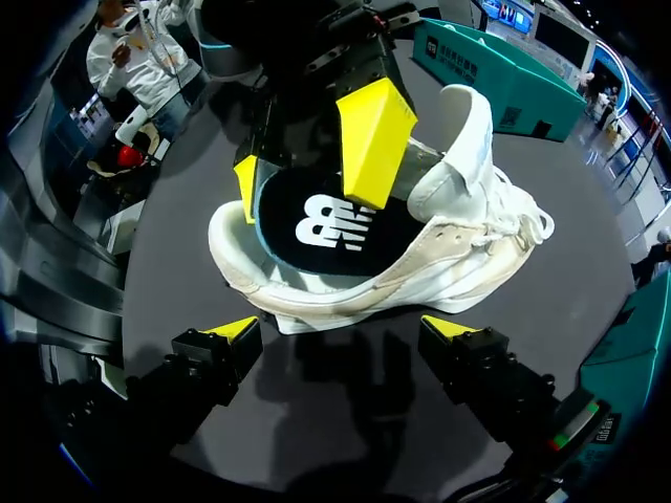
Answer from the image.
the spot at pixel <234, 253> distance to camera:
9.7 cm
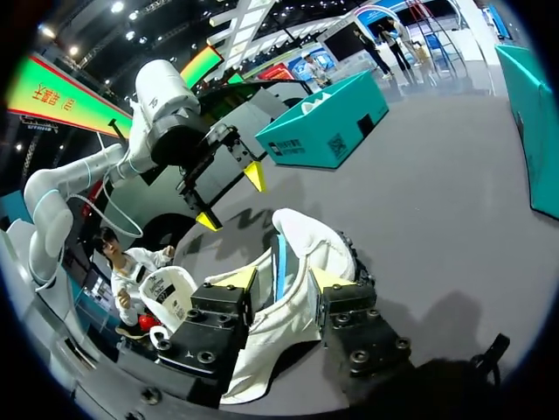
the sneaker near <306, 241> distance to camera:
13.1 cm
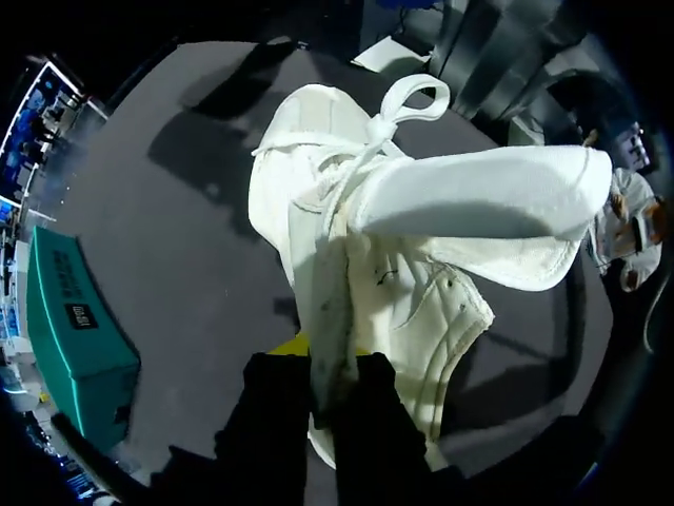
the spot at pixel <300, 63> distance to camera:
29.6 cm
